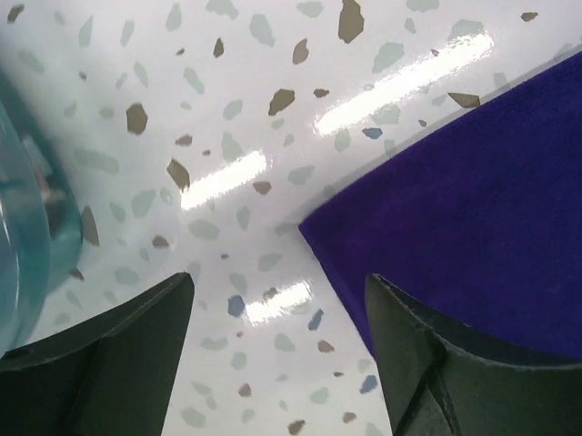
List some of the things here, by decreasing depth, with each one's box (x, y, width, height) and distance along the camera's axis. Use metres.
1. dark blue cloth: [300, 54, 282, 304]; 0.205 m
2. teal translucent plastic container: [0, 77, 82, 279]; 0.164 m

